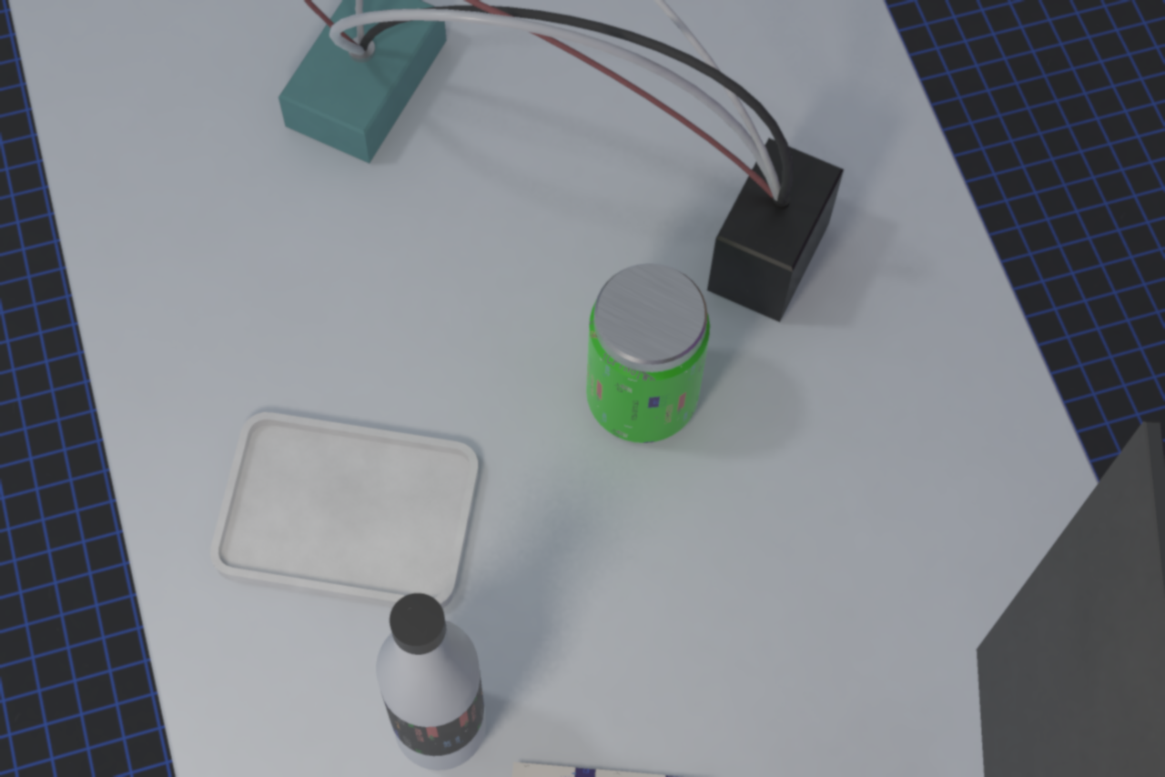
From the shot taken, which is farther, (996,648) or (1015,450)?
(1015,450)

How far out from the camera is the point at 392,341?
1330 mm

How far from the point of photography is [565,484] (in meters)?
1.287

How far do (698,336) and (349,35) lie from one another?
38.7 cm

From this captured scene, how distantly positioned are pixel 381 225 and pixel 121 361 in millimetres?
211

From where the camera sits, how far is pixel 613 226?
1.371m

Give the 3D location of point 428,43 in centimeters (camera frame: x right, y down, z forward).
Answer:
(-11.5, -25.8, 139.5)

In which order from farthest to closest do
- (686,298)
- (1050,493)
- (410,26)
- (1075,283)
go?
1. (1075,283)
2. (410,26)
3. (1050,493)
4. (686,298)

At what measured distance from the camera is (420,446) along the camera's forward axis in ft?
4.229

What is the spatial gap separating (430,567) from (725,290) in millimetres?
290

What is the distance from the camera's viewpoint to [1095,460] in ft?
7.219

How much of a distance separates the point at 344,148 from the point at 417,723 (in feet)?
1.575

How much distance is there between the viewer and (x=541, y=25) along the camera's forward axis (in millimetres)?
1131

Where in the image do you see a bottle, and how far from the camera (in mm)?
(430, 685), 1057 mm

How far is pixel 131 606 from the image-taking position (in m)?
2.109

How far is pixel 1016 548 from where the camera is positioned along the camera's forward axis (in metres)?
1.273

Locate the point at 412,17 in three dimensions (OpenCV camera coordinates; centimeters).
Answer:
(-10.3, -22.5, 113.5)

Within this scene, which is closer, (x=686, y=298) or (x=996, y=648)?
(x=996, y=648)
